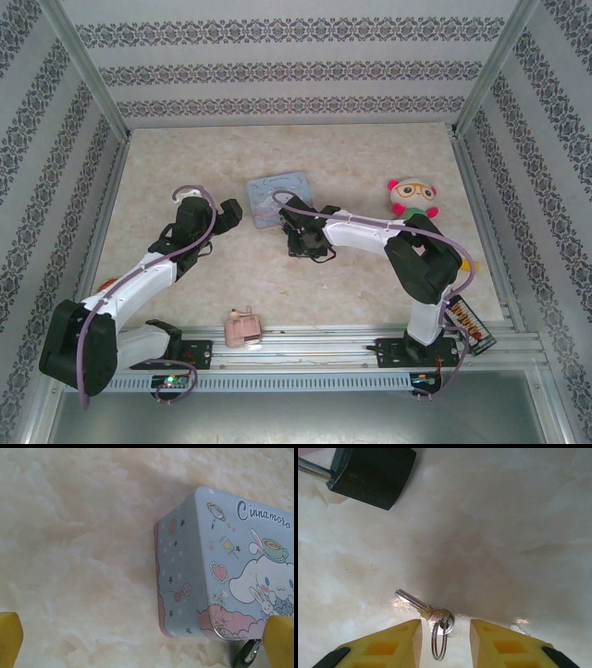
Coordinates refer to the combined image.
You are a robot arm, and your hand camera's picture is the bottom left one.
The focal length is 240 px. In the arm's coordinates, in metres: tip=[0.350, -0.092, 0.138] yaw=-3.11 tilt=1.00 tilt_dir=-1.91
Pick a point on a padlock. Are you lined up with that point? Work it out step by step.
Padlock: pixel (244, 659)
Spot straight below the gripper: (64, 639)
Gap right in the image ≈ 0.162 m
Gap up in the image ≈ -0.014 m
Image right, in the arm's axes = (cos(yaw), sin(yaw)) = (cos(-3.11), sin(-3.11)) = (-1.000, -0.032)
Image up, in the arm's axes = (-sin(yaw), cos(yaw)) = (0.032, -1.000)
Move = gap right · image right + gap up · image up = 0.162 · (-1.000, -0.032) + (-0.014) · (0.032, -1.000) = (-0.162, 0.009) m
Goal = tip + move = (0.350, -0.092) + (-0.162, 0.009) = (0.188, -0.083) m
Length of the move = √((-0.162)² + 0.009²) = 0.162 m
Lined up (within 0.02 m)? 0.162 ≥ 0.02, so no
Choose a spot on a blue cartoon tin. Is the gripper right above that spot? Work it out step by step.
Blue cartoon tin: pixel (244, 567)
Spot straight below the gripper: (64, 639)
Gap right in the image ≈ 0.124 m
Gap up in the image ≈ 0.057 m
Image right, in the arm's axes = (cos(yaw), sin(yaw)) = (cos(-3.11), sin(-3.11)) = (-1.000, -0.032)
Image up, in the arm's axes = (-sin(yaw), cos(yaw)) = (0.032, -1.000)
Move = gap right · image right + gap up · image up = 0.124 · (-1.000, -0.032) + 0.057 · (0.032, -1.000) = (-0.122, -0.061) m
Goal = tip + move = (0.350, -0.092) + (-0.122, -0.061) = (0.228, -0.153) m
Length of the move = √((-0.122)² + (-0.061)²) = 0.136 m
Lined up (within 0.02 m)? 0.136 ≥ 0.02, so no
